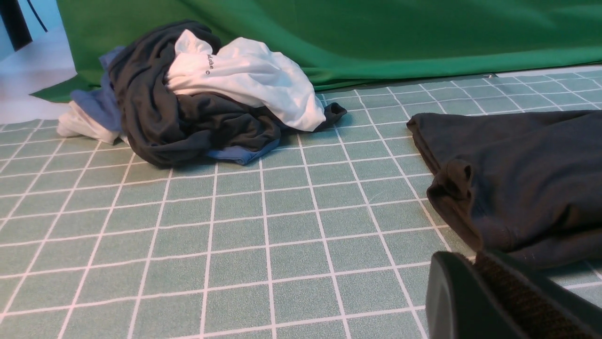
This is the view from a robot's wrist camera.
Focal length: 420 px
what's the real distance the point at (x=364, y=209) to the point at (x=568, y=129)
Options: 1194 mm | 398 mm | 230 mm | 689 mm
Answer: 230 mm
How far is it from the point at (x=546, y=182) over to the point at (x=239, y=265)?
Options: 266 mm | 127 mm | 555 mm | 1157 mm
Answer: 266 mm
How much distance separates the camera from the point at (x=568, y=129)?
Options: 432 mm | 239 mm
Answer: 432 mm
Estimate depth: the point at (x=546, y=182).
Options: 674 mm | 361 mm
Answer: 361 mm
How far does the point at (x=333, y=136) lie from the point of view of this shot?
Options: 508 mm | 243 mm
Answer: 508 mm
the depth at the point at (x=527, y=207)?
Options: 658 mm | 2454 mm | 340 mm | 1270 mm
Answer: 340 mm
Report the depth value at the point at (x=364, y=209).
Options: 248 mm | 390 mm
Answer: 390 mm
